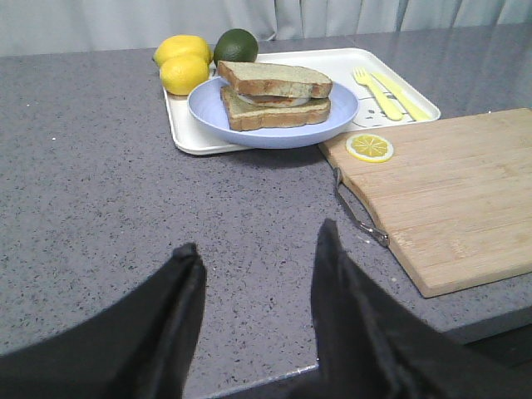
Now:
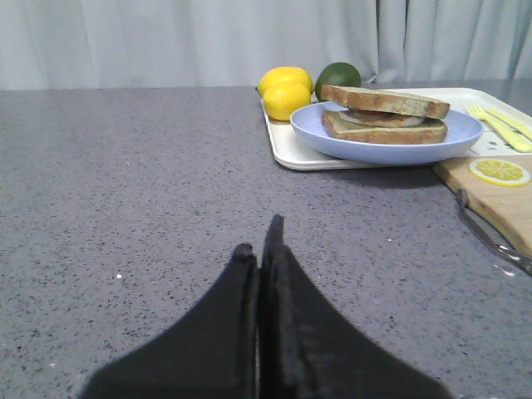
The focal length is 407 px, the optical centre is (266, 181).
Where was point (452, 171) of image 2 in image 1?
[332, 149]
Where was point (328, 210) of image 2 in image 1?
[225, 198]
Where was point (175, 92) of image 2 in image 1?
[66, 60]
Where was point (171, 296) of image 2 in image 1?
[80, 307]
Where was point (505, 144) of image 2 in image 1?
[381, 112]
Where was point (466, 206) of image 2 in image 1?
[340, 183]
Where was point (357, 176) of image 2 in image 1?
[252, 157]
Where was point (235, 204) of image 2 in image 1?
[137, 200]
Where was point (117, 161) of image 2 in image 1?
[10, 158]
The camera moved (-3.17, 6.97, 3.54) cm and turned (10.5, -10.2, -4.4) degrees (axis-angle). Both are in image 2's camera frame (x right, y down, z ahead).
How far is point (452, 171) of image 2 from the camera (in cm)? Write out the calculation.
Match in image 1: (332, 149)
Lens distortion: small
Without the rotation = (332, 149) rotated by (-10.5, 10.2, 4.4) degrees = (409, 233)
Disparity in y = 233 - 171 = 62 px
Pixels from centre = 233 - 181 = 52 px
Depth = (focal length * move down - pixels from centre * move ahead) / disparity = (407 * 6.97 - 52 * 3.54) / 62 = (2836.79 - 184.08) / 62 = 2652.71 / 62 = 42.8 cm
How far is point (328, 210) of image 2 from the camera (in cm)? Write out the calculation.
Match in image 1: (225, 198)
Lens distortion: small
Without the rotation = (225, 198) rotated by (-10.5, 10.2, 4.4) degrees = (294, 274)
Disparity in y = 274 - 210 = 64 px
Pixels from centre = 274 - 181 = 93 px
Depth = (focal length * move down - pixels from centre * move ahead) / disparity = (407 * 6.97 - 93 * 3.54) / 64 = (2836.79 - 329.22) / 64 = 2507.57 / 64 = 39.2 cm
